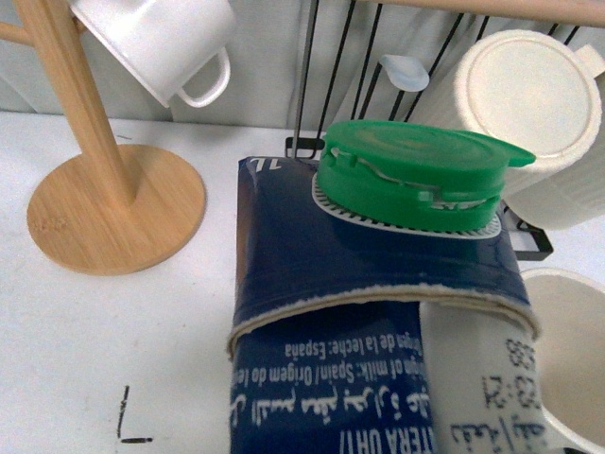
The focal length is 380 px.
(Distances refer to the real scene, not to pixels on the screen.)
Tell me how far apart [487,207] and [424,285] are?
28 millimetres

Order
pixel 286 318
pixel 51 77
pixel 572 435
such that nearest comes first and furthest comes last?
pixel 286 318 < pixel 572 435 < pixel 51 77

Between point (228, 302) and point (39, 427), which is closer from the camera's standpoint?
point (39, 427)

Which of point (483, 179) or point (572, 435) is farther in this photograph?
point (572, 435)

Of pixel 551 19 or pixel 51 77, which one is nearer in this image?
pixel 51 77

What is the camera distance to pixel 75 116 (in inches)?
8.47

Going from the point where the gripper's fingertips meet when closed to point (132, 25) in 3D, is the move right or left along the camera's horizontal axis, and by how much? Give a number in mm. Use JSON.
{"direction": "left", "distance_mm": 93}

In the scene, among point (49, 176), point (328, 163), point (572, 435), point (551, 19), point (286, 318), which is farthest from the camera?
point (49, 176)

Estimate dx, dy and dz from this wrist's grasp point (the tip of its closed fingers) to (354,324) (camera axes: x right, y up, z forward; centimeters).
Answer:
(0.0, 0.5, -3.6)

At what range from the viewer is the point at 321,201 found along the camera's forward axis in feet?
0.28

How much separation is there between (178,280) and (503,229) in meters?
0.23

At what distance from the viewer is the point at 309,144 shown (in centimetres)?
35.9

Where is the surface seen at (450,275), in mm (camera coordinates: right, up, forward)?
(27, -8, 68)

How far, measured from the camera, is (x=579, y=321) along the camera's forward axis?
8.83 inches

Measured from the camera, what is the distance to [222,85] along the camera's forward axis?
0.25 m

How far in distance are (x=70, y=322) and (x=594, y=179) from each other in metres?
0.33

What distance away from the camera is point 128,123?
35.6cm

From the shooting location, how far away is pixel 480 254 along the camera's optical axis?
0.07m

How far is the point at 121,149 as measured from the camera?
313 mm

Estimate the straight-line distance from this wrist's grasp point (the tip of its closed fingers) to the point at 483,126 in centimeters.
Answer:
12.5

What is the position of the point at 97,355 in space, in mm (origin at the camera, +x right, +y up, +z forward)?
(-127, -76, 233)

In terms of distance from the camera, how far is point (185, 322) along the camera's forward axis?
0.831 feet

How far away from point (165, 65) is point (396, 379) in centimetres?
20.5

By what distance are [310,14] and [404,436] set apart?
21.9 cm

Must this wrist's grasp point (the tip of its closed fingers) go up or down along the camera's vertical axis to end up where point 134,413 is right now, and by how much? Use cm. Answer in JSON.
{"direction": "down", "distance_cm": 8.4}

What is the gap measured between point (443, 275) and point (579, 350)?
0.740 feet

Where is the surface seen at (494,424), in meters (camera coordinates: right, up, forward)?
(0.032, -0.032, 0.062)
